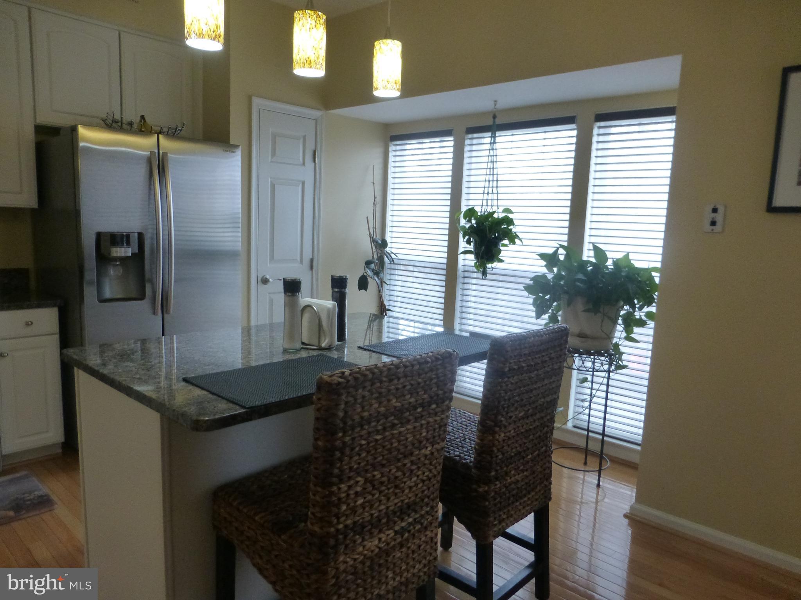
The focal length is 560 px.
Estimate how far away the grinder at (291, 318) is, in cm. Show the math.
Opposite edges: (292, 277), (292, 351)
True size: about 25.1 cm
Apparent size = 351 - 277 = 74 px
Distance = focal length * true size / apparent size = 560 * 25.1 / 74 = 189.9 cm
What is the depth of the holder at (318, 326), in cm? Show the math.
Opposite edges: (317, 299), (317, 349)
True size: about 17.8 cm
Apparent size = 349 - 299 = 50 px
Distance = focal length * true size / apparent size = 560 * 17.8 / 50 = 199.4 cm
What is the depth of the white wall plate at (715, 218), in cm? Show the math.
Opposite edges: (716, 204), (713, 232)
True size: about 12.0 cm
Apparent size = sqrt((716 - 713)^2 + (232 - 204)^2) = 28 px
Distance = focal length * true size / apparent size = 560 * 12.0 / 28 = 240.0 cm
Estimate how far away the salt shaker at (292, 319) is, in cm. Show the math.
Opposite edges: (292, 277), (292, 351)
True size: about 25.0 cm
Apparent size = 351 - 277 = 74 px
Distance = focal length * true size / apparent size = 560 * 25.0 / 74 = 189.2 cm
